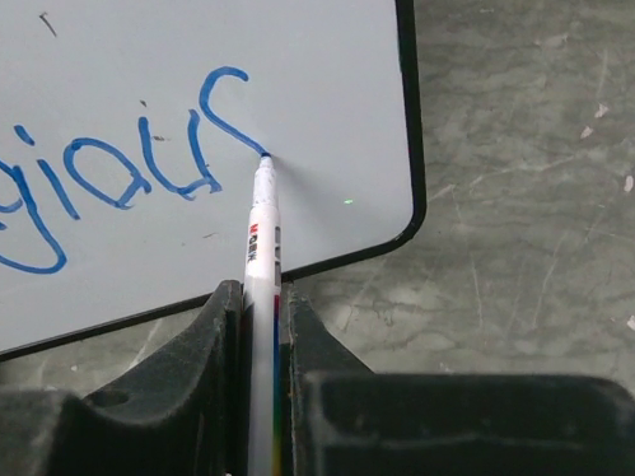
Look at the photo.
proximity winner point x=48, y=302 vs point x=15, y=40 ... point x=15, y=40
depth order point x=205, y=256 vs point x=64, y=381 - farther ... point x=64, y=381
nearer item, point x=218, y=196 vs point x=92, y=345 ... point x=218, y=196
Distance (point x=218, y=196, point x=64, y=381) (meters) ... 0.127
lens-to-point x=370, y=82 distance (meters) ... 0.183
